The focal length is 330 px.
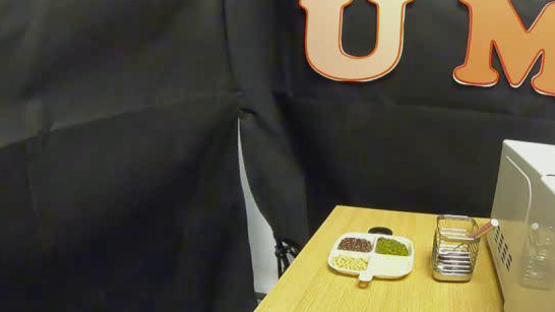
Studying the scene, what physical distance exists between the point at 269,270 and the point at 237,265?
0.583 feet

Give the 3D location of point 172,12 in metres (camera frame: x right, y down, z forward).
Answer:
(-0.351, -0.478, 0.865)

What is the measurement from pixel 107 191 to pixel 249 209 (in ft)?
1.84

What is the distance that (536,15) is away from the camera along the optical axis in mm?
569

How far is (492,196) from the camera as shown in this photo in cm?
73.1

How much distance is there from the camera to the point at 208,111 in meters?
0.98

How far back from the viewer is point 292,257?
1150 millimetres

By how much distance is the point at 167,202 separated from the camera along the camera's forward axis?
0.85 metres

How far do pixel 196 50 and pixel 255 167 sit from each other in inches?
18.97

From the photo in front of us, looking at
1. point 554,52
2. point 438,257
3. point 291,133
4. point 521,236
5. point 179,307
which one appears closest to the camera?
point 521,236

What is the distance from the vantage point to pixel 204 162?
0.97 metres

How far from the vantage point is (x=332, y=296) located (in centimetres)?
45.5

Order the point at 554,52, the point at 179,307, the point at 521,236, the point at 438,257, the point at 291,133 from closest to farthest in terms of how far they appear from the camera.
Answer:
the point at 521,236, the point at 438,257, the point at 554,52, the point at 179,307, the point at 291,133

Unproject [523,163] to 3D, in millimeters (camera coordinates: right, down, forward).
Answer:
(349, 5, 370)

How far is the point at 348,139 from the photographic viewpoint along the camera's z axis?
36.27 inches

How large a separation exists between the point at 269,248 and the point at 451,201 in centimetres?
68.4

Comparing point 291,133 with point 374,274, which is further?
point 291,133

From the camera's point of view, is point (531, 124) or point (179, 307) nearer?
point (531, 124)

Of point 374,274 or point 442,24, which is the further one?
point 442,24

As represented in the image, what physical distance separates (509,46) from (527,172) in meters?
0.49

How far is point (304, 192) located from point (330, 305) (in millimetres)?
678

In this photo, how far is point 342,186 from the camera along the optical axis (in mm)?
982

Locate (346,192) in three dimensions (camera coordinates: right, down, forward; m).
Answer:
(0.210, 0.128, 0.980)
